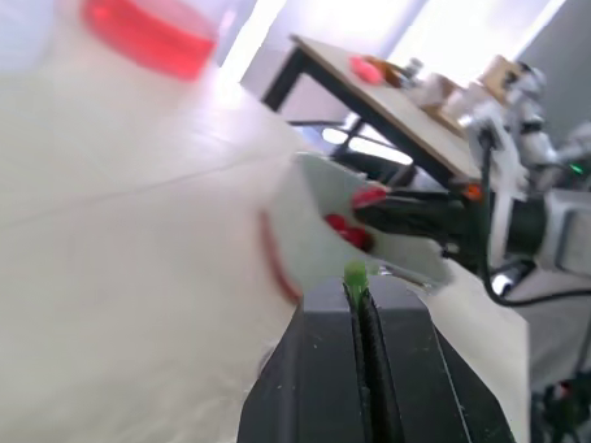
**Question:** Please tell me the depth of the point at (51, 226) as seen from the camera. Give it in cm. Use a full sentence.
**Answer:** Measured from the camera, the point at (51, 226) is 32.1 cm away.

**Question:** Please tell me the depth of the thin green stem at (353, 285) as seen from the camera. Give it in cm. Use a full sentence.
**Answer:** Measured from the camera, the thin green stem at (353, 285) is 8.3 cm away.

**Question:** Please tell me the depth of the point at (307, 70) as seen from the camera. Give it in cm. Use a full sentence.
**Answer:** Measured from the camera, the point at (307, 70) is 129.1 cm away.

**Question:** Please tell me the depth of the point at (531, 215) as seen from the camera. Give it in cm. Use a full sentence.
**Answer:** Measured from the camera, the point at (531, 215) is 35.4 cm away.

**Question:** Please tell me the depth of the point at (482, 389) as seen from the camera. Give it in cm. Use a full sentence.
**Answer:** Measured from the camera, the point at (482, 389) is 6.7 cm away.

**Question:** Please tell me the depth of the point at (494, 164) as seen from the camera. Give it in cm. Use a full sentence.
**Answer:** Measured from the camera, the point at (494, 164) is 35.4 cm away.

